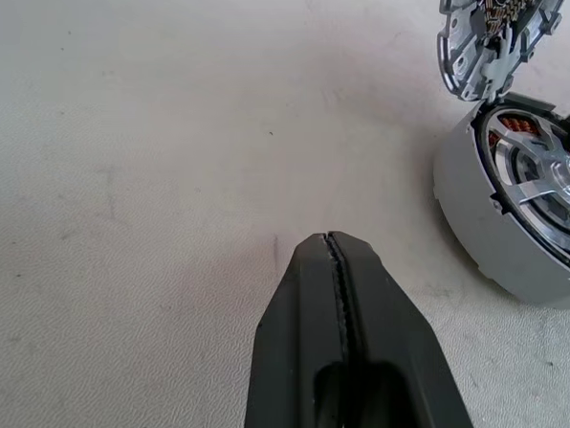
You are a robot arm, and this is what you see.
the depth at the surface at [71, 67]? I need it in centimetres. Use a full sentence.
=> From where the picture was taken, the surface at [71, 67] is about 15.0 centimetres away.
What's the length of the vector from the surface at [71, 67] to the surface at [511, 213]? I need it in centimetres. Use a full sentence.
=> Measured in 3D, the distance from the surface at [71, 67] to the surface at [511, 213] is 17.6 centimetres.
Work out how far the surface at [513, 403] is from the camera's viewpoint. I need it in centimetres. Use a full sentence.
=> The surface at [513, 403] has a depth from the camera of 11.7 centimetres.
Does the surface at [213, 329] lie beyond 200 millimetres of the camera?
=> No
